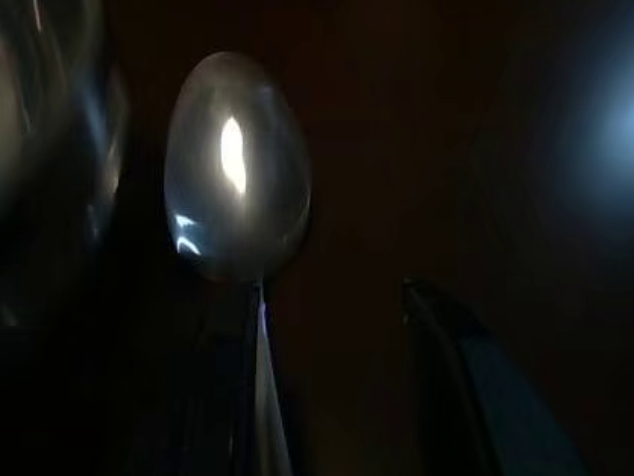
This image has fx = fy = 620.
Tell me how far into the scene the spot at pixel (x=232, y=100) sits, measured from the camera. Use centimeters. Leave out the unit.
13.7

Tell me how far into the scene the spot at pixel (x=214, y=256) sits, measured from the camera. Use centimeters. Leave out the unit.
11.5

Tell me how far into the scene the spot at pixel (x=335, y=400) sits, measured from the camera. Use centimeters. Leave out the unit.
12.3

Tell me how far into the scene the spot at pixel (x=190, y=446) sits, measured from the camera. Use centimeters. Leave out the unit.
7.3

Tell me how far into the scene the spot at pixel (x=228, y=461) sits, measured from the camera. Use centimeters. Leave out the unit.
7.2

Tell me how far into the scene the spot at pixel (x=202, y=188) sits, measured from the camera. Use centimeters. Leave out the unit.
12.8

